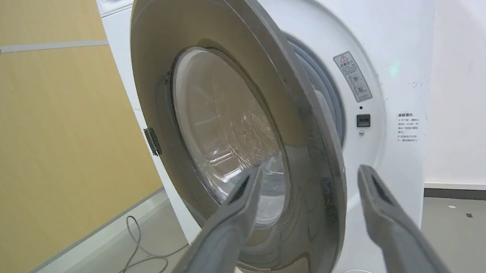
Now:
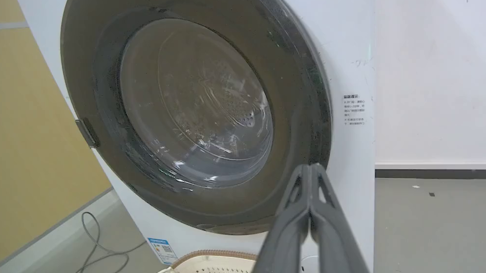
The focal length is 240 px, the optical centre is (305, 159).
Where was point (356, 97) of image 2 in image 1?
[411, 115]
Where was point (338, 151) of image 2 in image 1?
[389, 166]
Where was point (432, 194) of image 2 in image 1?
[469, 215]
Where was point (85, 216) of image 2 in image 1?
[129, 219]
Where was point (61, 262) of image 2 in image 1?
[104, 261]
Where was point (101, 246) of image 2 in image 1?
[143, 249]
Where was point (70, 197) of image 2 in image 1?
[116, 200]
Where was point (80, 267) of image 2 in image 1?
[122, 268]
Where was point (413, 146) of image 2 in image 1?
[449, 165]
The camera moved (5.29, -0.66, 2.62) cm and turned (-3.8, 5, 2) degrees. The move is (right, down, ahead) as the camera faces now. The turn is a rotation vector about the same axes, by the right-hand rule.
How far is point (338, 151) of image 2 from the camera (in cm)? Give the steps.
Match in image 1: (389, 166)
Lens distortion: small
Without the rotation = (389, 166) rotated by (3.8, -5, -2) degrees = (366, 148)
Shift in x = 366 - 338 = 28 px
Pixels from centre = 366 - 305 = 61 px
Depth = (focal length * move right - pixels from centre * move ahead) / shift = (240 * 5.29 - 61 * 2.62) / 28 = (1269.6 - 159.82) / 28 = 1109.78 / 28 = 39.6 cm
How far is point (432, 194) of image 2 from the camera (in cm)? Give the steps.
Match in image 1: (469, 215)
Lens distortion: small
Without the rotation = (469, 215) rotated by (3.8, -5, -2) degrees = (440, 191)
Shift in x = 440 - 432 = 8 px, too small to triangulate
Depth ≈ 88.8 cm
